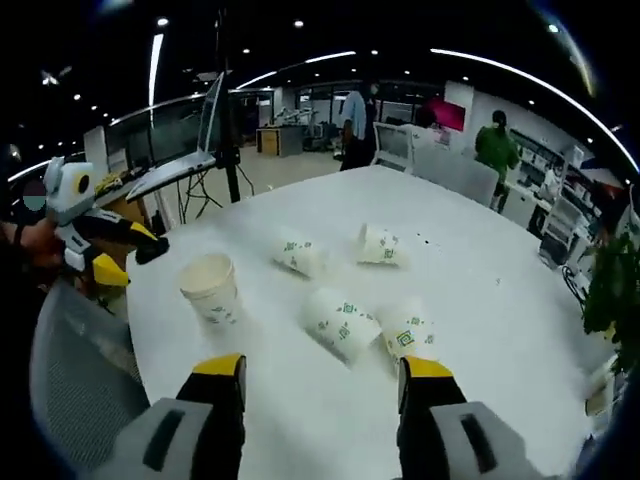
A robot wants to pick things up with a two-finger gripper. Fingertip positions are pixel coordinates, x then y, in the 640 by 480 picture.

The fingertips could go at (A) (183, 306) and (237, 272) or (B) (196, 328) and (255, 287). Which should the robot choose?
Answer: A

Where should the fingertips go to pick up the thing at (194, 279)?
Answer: [[181, 302], [241, 274]]

